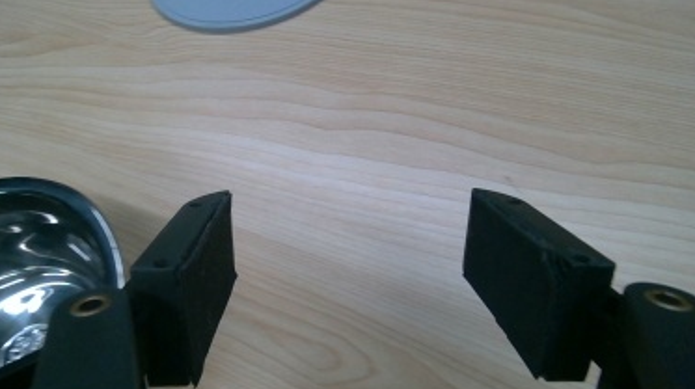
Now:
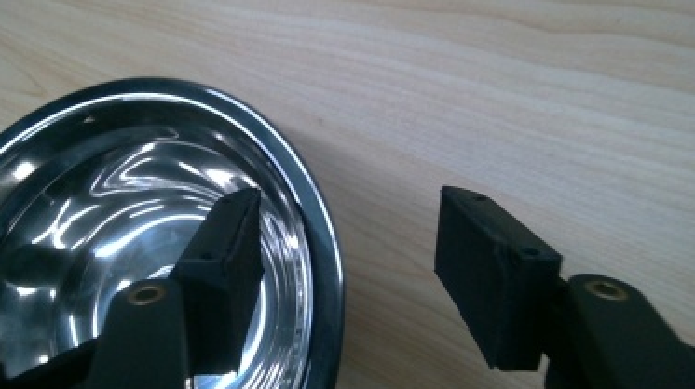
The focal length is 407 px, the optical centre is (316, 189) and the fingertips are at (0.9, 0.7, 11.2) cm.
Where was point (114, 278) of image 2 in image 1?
out of view
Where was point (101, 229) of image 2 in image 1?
out of view
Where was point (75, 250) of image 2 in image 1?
out of view
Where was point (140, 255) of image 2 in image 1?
[9, 320]
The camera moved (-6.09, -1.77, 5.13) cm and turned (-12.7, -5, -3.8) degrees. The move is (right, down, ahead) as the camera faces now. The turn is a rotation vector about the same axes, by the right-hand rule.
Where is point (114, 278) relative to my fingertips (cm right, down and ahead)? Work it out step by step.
Same point in image 1: out of view, so can't triangulate
Estimated depth ≈ 14.6 cm
Right of the camera = (x - centre x) · depth / focal length = (114 - 316) · 14.6 / 407 = -7.2 cm
Down from the camera = (y - centre y) · depth / focal length = (278 - 189) · 14.6 / 407 = 3.2 cm
Offset = (right, down, depth) - fingertips = (-7.2, 3.2, 14.6) - (0.9, 0.7, 11.2) = (-8.1, 2.5, 3.4) cm
Between the fingers? no
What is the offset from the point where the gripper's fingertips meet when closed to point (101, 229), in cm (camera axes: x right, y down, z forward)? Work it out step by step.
Same point in image 1: out of view, so can't triangulate
Estimated depth ≈ 15.1 cm
Right of the camera = (x - centre x) · depth / focal length = (101 - 316) · 15.1 / 407 = -8.0 cm
Down from the camera = (y - centre y) · depth / focal length = (229 - 189) · 15.1 / 407 = 1.5 cm
Offset = (right, down, depth) - fingertips = (-8.0, 1.5, 15.1) - (0.9, 0.7, 11.2) = (-8.9, 0.8, 3.9) cm
Between the fingers? no
